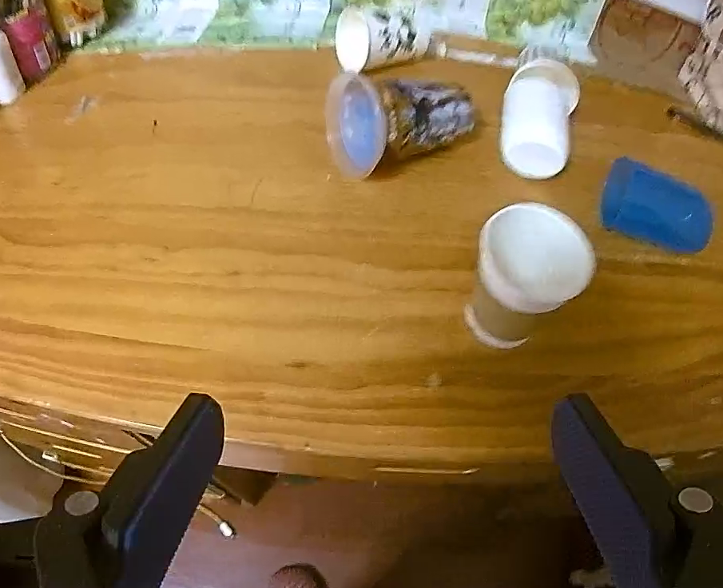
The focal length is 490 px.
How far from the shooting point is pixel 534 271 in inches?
11.29

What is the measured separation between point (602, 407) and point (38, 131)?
23.49 inches

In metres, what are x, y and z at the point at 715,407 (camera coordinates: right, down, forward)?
(0.280, 0.095, 0.310)

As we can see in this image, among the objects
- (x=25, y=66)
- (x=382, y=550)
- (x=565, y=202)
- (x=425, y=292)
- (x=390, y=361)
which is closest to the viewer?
(x=390, y=361)

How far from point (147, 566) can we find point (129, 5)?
72.9 cm

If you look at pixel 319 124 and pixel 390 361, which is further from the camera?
pixel 319 124

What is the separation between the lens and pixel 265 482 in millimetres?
909

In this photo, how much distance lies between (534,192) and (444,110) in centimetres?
11.0

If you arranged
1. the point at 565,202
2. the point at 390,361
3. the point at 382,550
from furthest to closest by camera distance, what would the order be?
the point at 382,550 → the point at 565,202 → the point at 390,361

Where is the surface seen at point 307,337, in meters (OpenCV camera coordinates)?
(-0.036, 0.029, 0.329)

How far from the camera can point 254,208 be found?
0.385 metres

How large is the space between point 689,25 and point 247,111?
61.1 cm

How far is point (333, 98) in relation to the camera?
0.394 meters

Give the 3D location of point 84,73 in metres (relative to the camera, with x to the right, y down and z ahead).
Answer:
(-0.345, -0.265, 0.489)

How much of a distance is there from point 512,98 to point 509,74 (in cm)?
12.6

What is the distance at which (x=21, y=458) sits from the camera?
704mm

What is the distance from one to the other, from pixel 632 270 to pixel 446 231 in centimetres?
16.7

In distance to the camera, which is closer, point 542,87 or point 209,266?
point 209,266

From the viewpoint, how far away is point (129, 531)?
0.067 meters

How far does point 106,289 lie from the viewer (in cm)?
33.9

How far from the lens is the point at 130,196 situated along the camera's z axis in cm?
38.6

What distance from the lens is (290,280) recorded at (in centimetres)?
35.2

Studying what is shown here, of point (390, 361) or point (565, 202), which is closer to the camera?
point (390, 361)
